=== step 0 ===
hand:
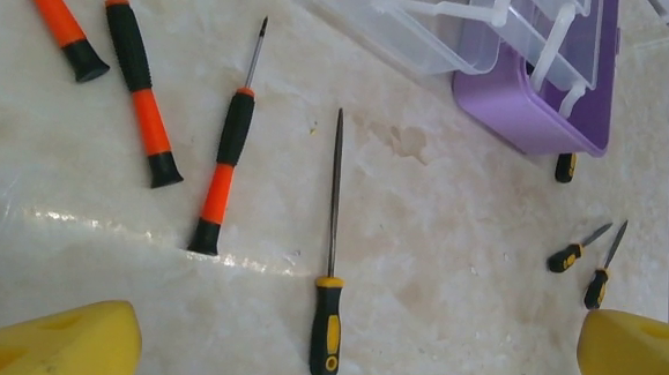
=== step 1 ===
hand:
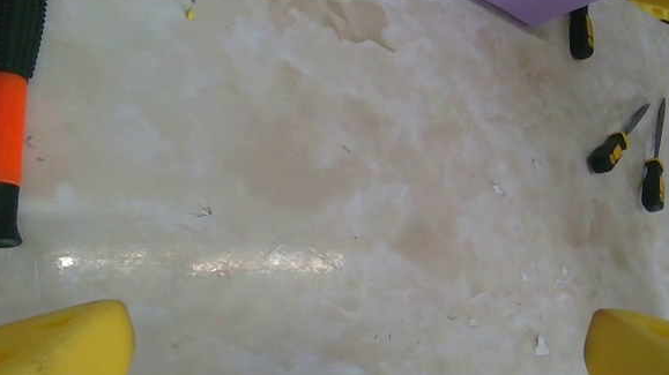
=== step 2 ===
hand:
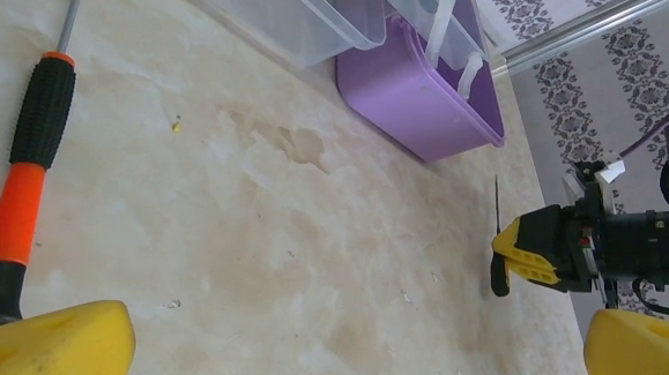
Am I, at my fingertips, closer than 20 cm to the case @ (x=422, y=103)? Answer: No.
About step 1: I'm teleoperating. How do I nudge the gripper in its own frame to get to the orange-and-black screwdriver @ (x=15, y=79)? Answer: Left by 9.9 cm / up by 3.7 cm / forward by 5.7 cm.
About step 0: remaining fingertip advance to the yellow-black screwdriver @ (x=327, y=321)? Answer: Approximately 13.7 cm.
